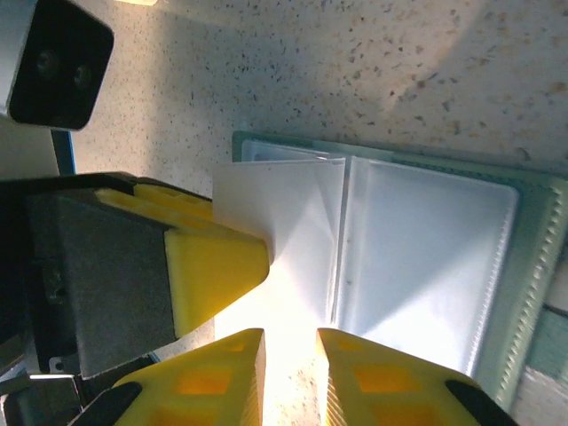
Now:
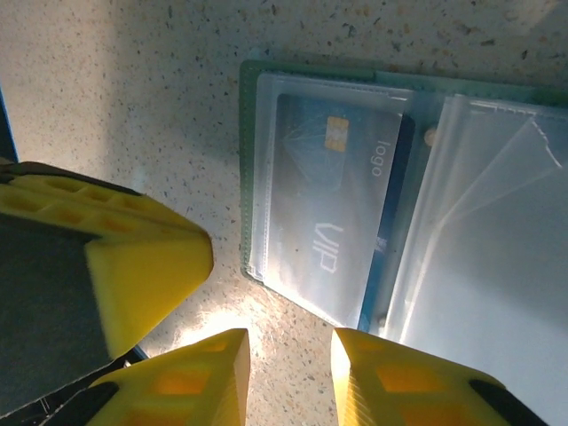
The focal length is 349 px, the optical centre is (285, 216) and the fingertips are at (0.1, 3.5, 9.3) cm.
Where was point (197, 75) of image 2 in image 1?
[208, 139]
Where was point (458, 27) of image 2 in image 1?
[355, 113]
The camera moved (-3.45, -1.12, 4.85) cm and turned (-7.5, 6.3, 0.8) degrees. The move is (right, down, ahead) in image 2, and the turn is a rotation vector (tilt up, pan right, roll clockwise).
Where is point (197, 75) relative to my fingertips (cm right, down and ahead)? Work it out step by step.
Match in image 1: (208, 139)
Lens distortion: small
Without the rotation = (208, 139) rotated by (7.5, -6.3, -0.8) degrees = (161, 87)
Disparity in x = 161 − 197 = -36 px
Pixels from centre = 161 − 285 = -124 px
Depth = (focal length × move right − pixels from centre × move ahead) ÷ disparity = (349 × (-3.45) − (-124) × 4.85) ÷ (-36) = (-1204.05 − (-601.4)) ÷ (-36) = -602.65 ÷ (-36) = 16.7 cm
Right of the camera = (x − centre x) × depth ÷ focal length = (197 − 285) × 16.7 ÷ 349 = -4.2 cm
Down from the camera = (y − centre y) × depth ÷ focal length = (75 − 216) × 16.7 ÷ 349 = -6.7 cm
From the fingertips = (right, down, depth) − fingertips = (-4.2, -6.7, 16.7) − (0.1, 3.5, 9.3) = (-4.3, -10.2, 7.4) cm
Would closing now pinch that exact spot? no
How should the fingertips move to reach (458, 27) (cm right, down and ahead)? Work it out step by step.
Match in image 1: (355, 113)
Lens distortion: small
Without the rotation = (355, 113) rotated by (7.5, -6.3, -0.8) degrees = (316, 62)
Disparity in x = 316 − 458 = -142 px
Pixels from centre = 316 − 285 = 31 px
Depth = (focal length × move right − pixels from centre × move ahead) ÷ disparity = (349 × (-3.45) − 31 × 4.85) ÷ (-142) = (-1204.05 − 150.35) ÷ (-142) = -1354.4 ÷ (-142) = 9.5 cm
Right of the camera = (x − centre x) × depth ÷ focal length = (458 − 285) × 9.5 ÷ 349 = 4.7 cm
Down from the camera = (y − centre y) × depth ÷ focal length = (27 − 216) × 9.5 ÷ 349 = -5.1 cm
From the fingertips = (right, down, depth) − fingertips = (4.7, -5.1, 9.5) − (0.1, 3.5, 9.3) = (4.6, -8.6, 0.2) cm
Would closing now pinch that exact spot? no
